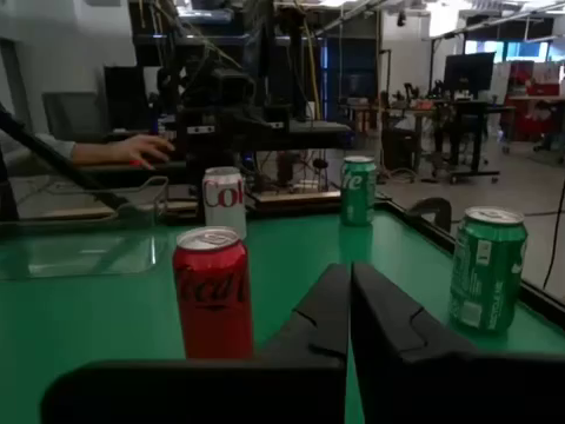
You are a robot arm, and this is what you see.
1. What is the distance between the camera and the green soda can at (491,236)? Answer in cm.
35.9 centimetres
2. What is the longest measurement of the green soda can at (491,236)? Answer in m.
0.126 metres
